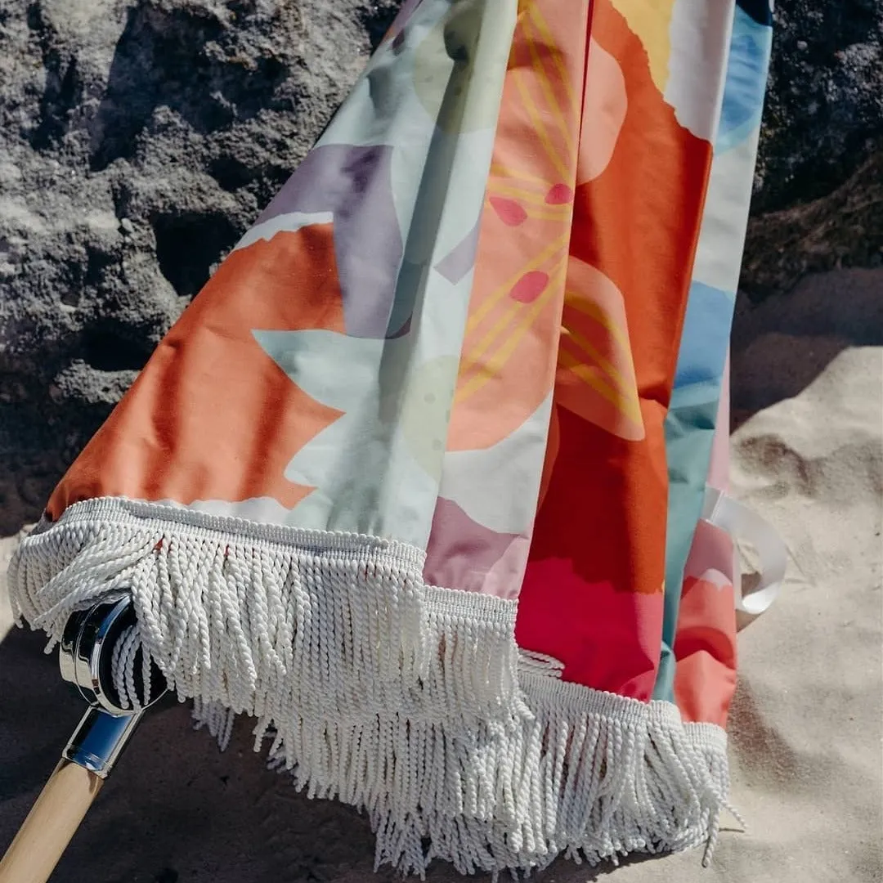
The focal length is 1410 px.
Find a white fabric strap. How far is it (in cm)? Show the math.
Position in the image: (760, 542)
Endpoints: (715, 487), (773, 602)
Size in the image = sqrt((773 - 715)**2 + (602 - 487)**2) = 129 px
Physical size ~ 9.5 cm
Distance from the camera = focal length * physical size / size in the image = 1410 * 9.5 / 129 = 103.8 cm
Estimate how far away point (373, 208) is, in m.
0.906
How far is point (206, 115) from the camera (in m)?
1.045
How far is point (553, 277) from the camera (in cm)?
92.9
